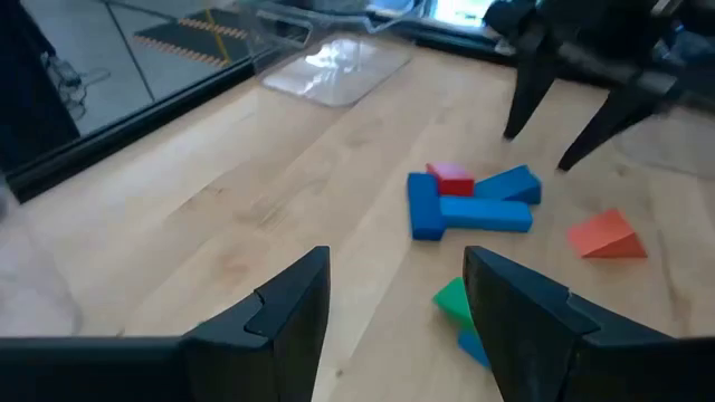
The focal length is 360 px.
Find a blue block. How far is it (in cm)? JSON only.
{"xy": [422, 195], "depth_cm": 31.3}
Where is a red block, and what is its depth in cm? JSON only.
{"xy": [455, 179], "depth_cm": 31.6}
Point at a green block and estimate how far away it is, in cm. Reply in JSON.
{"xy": [450, 299], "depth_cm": 23.1}
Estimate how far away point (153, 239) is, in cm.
28.0
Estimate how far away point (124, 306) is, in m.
0.237
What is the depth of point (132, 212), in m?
0.300
